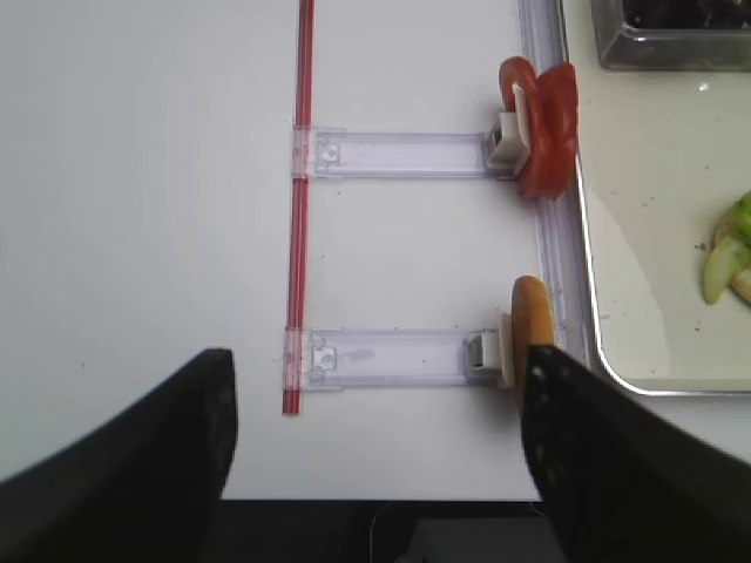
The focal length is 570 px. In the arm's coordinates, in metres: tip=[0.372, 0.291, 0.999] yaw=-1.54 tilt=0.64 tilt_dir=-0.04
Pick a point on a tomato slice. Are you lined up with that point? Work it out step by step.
Tomato slice: pixel (552, 94)
Where the gripper would land if it went straight down: (354, 400)
Error right in the image ~ 0.117 m
Error up in the image ~ 0.177 m
Image right, in the arm's axes = (cos(yaw), sin(yaw)) = (cos(-1.54), sin(-1.54)) = (0.031, -1.000)
Image up, in the arm's axes = (-sin(yaw), cos(yaw)) = (1.000, 0.031)
Move = error right * image right + error up * image up = 0.117 * (0.031, -1.000) + 0.177 * (1.000, 0.031) = (0.181, -0.112) m
New position = tip + move = (0.372, 0.291) + (0.181, -0.112) = (0.553, 0.179) m
Distance to move = sqrt(0.181**2 + (-0.112)**2) = 0.213 m
Lined up (within 0.02 m)? 0.213 >= 0.02, so no
